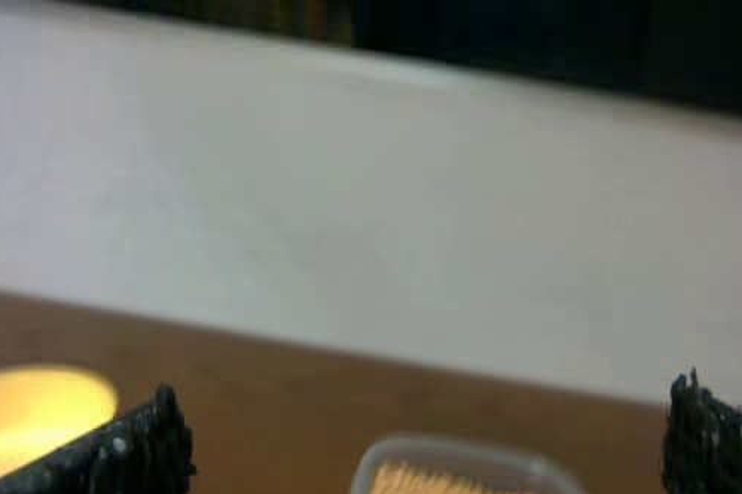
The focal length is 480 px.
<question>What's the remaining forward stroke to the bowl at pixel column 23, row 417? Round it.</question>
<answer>0.18 m</answer>
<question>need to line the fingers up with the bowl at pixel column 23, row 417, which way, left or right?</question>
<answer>left</answer>
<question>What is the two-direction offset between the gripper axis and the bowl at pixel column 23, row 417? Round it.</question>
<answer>0.27 m left and 0.16 m down</answer>
